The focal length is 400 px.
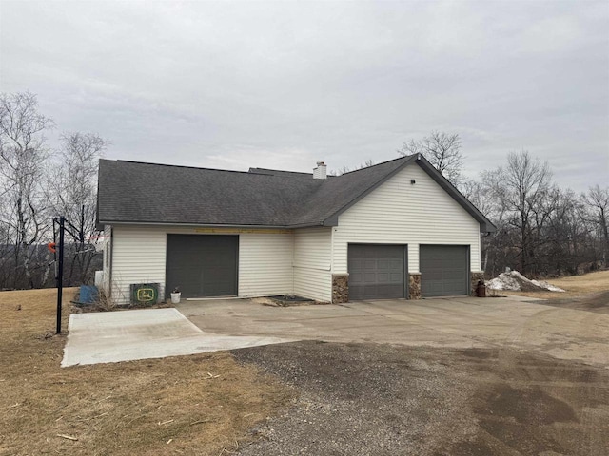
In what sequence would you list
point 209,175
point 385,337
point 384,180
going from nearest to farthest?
point 385,337, point 384,180, point 209,175

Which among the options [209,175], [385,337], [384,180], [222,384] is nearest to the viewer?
[222,384]

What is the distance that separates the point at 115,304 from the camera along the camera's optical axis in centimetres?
1308

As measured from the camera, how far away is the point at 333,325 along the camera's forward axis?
32.0ft

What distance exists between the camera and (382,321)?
10.4 meters

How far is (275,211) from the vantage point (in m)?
16.8

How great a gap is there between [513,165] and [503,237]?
22.5ft

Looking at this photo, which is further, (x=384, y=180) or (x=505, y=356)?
(x=384, y=180)

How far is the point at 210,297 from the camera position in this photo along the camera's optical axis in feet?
48.8

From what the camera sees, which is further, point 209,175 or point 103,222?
point 209,175

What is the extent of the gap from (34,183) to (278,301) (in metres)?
20.2

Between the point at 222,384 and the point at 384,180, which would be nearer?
the point at 222,384

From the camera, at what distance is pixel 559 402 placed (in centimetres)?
482

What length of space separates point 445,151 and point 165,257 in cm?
2839

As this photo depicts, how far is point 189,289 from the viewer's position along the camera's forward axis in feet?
48.0

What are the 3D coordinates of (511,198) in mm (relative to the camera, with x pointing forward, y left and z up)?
(37562, -19576, 2835)

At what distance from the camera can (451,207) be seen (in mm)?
16406

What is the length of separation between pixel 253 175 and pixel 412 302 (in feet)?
32.9

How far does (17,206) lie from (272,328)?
2372 centimetres

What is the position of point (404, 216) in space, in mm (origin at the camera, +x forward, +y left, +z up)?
(15445, -3905, 463)

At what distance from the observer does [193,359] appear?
21.2 ft

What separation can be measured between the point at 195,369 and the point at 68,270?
2769 centimetres

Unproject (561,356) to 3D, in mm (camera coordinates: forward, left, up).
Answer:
(7039, -4562, -2285)
